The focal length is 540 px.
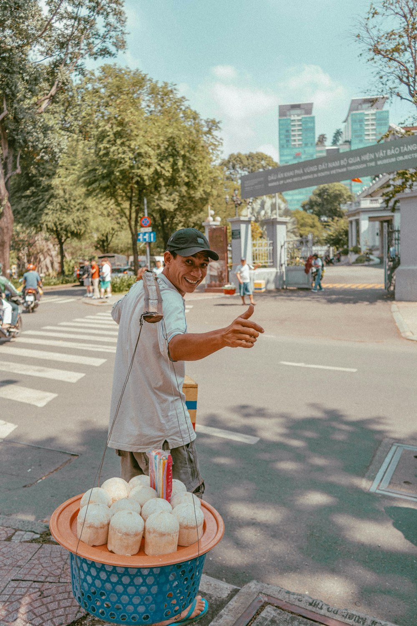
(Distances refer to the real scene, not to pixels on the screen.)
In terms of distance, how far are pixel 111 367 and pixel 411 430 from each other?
209 inches

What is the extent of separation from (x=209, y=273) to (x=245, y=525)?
71.5 feet

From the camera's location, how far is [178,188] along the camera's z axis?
27.9 m

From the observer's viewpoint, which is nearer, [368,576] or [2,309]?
[368,576]

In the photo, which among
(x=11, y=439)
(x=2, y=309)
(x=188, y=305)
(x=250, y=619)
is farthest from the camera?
(x=188, y=305)

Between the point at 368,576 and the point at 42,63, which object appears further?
the point at 42,63

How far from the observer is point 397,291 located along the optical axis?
18000 mm

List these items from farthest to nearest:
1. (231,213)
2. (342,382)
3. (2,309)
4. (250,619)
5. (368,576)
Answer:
(231,213), (2,309), (342,382), (368,576), (250,619)

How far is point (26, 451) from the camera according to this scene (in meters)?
5.54

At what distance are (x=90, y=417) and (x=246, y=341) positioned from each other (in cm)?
485

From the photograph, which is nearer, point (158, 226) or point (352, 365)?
point (352, 365)

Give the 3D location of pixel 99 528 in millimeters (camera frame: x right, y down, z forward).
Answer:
(-415, 822, 2053)

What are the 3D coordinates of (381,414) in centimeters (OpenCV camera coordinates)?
(203, 119, 631)

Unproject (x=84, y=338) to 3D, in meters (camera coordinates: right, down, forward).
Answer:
(-2.86, 0.58, 12.44)

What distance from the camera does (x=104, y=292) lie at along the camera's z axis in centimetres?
2500

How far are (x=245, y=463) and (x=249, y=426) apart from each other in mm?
1038

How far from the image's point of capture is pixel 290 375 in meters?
8.38

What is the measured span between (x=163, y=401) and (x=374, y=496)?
8.33 feet

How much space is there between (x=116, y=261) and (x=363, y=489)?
176 feet

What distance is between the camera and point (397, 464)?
4910mm

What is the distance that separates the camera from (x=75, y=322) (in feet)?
50.0

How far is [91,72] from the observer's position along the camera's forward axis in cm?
2577

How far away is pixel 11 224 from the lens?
936 inches
